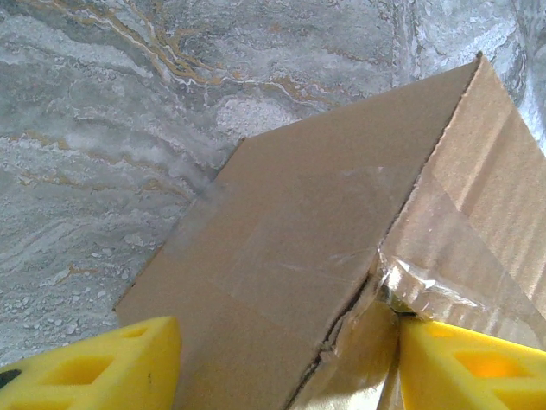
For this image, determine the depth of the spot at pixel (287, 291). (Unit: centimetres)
Approximately 8.9cm.
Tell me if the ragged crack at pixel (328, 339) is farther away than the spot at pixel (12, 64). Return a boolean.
False
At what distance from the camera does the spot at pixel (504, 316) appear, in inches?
Approximately 4.0in.
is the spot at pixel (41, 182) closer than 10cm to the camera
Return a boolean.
False
